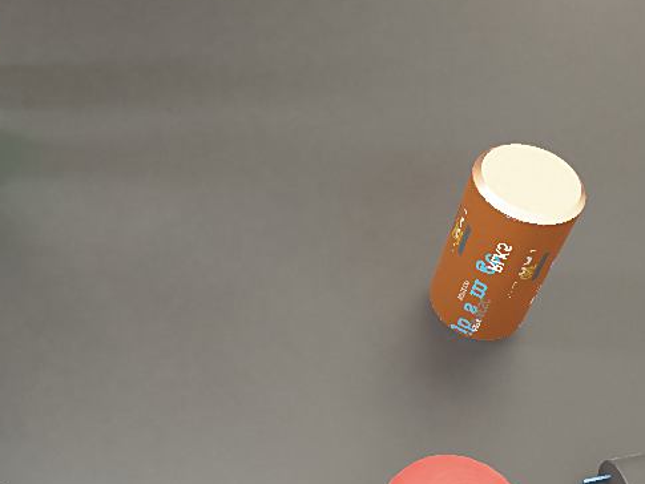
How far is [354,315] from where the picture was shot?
1.682 feet

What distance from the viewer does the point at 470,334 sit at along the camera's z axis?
50.5 cm

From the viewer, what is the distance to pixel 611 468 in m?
0.439

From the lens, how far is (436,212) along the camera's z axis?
588 mm

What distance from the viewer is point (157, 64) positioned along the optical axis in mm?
669

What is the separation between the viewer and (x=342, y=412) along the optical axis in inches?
18.26

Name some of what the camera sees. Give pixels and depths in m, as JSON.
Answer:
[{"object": "can", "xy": [504, 240], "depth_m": 0.437}]

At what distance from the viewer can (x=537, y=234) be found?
0.429 meters
